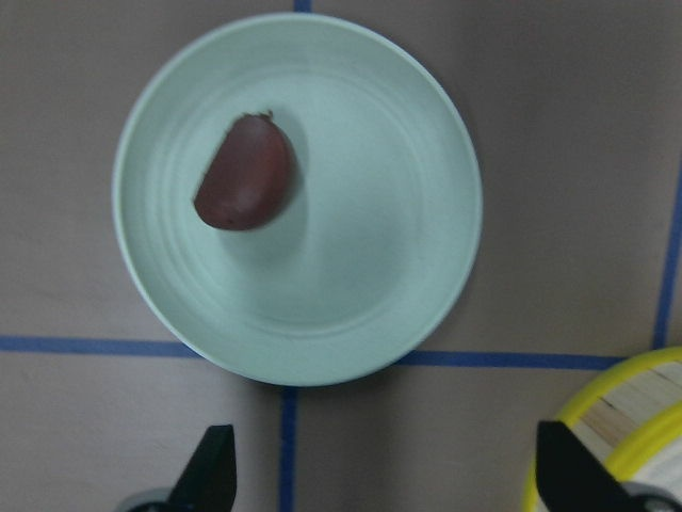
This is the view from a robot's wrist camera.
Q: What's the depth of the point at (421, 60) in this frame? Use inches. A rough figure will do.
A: 11 in.
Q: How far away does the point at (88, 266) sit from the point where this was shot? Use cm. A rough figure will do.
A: It's roughly 29 cm from the lens.
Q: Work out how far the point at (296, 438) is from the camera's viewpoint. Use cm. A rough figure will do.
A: The point at (296, 438) sits about 32 cm away.
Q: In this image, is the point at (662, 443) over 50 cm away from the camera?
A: No.
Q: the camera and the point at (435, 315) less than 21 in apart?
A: Yes.
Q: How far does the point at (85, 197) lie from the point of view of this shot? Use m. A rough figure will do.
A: 0.29 m, roughly.
